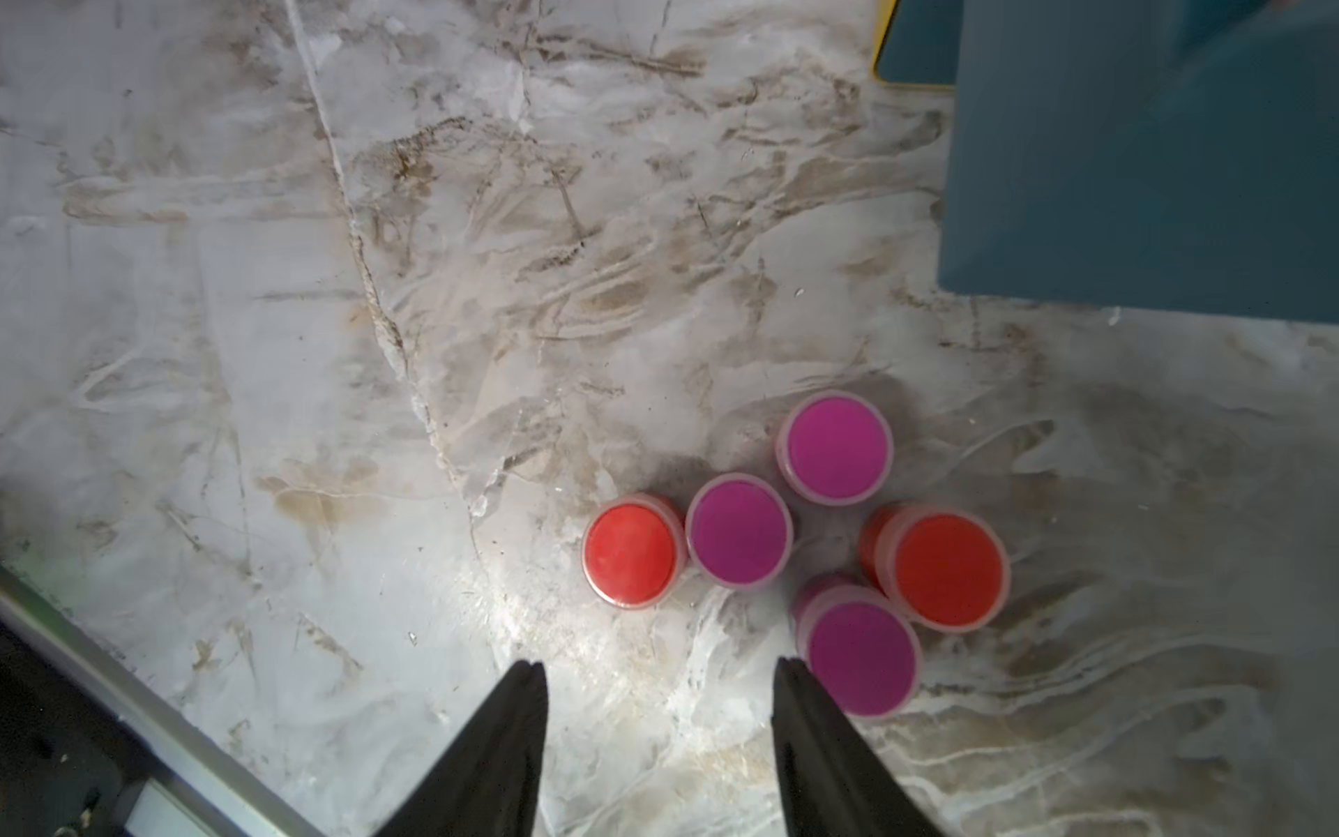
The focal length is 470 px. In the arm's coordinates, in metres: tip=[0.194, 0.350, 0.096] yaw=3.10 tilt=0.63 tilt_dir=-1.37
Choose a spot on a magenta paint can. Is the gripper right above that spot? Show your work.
Magenta paint can: pixel (834, 440)
Going straight down, the gripper lands at: (702, 594)
Offset right in the picture ≈ 0.044 m
Offset up in the picture ≈ 0.051 m
Picture right, in the arm's axes = (cos(yaw), sin(yaw)) = (cos(3.10), sin(3.10)) = (-0.999, 0.042)
Picture up, in the arm's axes = (-sin(yaw), cos(yaw)) = (-0.042, -0.999)
Move = offset right × picture right + offset up × picture up = 0.044 × (-0.999, 0.042) + 0.051 × (-0.042, -0.999) = (-0.046, -0.049) m
New position = tip + move = (0.194, 0.350) + (-0.046, -0.049) = (0.148, 0.301) m
Length of the move = √((-0.046)² + (-0.049)²) = 0.067 m
Lined up (within 0.02 m)? 0.067 ≥ 0.02, so no
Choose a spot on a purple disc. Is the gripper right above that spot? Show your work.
Purple disc: pixel (736, 536)
Going straight down, the gripper lands at: (702, 594)
Offset right in the picture ≈ 0.014 m
Offset up in the picture ≈ 0.024 m
Picture right, in the arm's axes = (cos(yaw), sin(yaw)) = (cos(3.10), sin(3.10)) = (-0.999, 0.042)
Picture up, in the arm's axes = (-sin(yaw), cos(yaw)) = (-0.042, -0.999)
Move = offset right × picture right + offset up × picture up = 0.014 × (-0.999, 0.042) + 0.024 × (-0.042, -0.999) = (-0.015, -0.023) m
New position = tip + move = (0.194, 0.350) + (-0.015, -0.023) = (0.179, 0.327) m
Length of the move = √((-0.015)² + (-0.023)²) = 0.027 m
Lined up (within 0.02 m)? 0.027 ≥ 0.02, so no
